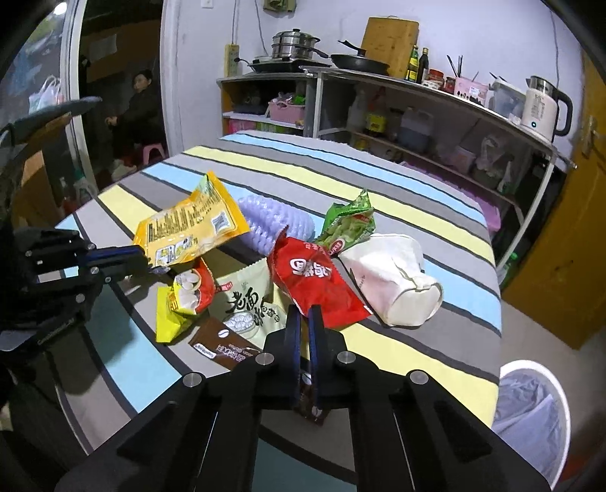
Q1. How much distance lies between the spot at pixel (414, 201) and the spot at pixel (433, 410), point to point, in millimetres? Tell me briefly.
A1. Close to 313 mm.

Q2. From the camera, how far is the spot at pixel (130, 405), in millimetres? Tell me briefly.
A2. 96 mm.

Q3. how far away is the spot at pixel (226, 167) from the camera in this shot
I need it in millimetres. Tell me briefly.
A3. Roughly 357 mm.

Q4. Does the camera see the spot at pixel (105, 256) from a shorter distance than the spot at pixel (359, 96)?
A4. Yep.

Q5. How far into the scene is the spot at pixel (433, 410), counting from the camera, in millimetres? Tell me briefly.
A5. Looks like 48 mm.

Q6. How far away does the spot at pixel (224, 119) sit from the point where this was shot, in millimetres? Tell me briefly.
A6. It's 1296 mm away.

